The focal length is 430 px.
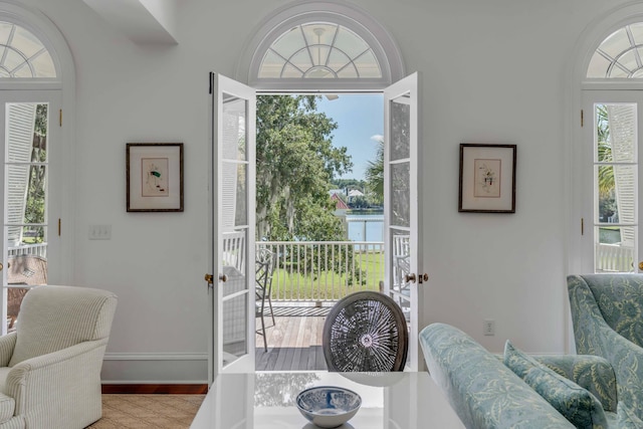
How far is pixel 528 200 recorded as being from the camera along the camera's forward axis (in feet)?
10.7

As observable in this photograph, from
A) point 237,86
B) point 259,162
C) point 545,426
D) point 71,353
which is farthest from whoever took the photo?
point 259,162

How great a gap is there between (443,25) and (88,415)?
359 cm

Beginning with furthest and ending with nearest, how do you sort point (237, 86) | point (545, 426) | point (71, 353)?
point (237, 86) → point (71, 353) → point (545, 426)

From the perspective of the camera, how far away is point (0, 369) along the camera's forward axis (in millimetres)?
2508

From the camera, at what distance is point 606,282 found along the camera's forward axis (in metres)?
2.30

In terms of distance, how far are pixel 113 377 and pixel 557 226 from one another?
3558mm

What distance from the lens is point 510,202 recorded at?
3244 mm

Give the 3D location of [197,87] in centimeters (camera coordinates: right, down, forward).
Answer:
(-94, -96, 323)

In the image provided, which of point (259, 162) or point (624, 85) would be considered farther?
point (259, 162)

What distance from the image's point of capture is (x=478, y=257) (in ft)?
10.7

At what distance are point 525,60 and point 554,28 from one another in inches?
12.8

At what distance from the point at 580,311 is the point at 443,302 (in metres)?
1.12

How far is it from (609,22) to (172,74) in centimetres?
333

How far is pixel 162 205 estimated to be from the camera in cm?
322

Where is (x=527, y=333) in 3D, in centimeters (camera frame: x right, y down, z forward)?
(158, 91, 326)

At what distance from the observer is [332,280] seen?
18.2 ft

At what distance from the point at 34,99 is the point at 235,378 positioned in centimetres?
285

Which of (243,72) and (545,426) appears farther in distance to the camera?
(243,72)

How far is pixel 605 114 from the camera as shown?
3.27 meters

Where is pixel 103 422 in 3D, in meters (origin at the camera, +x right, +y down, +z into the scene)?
(-1.34, 1.28, 2.62)

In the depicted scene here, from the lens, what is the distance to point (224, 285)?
283 centimetres
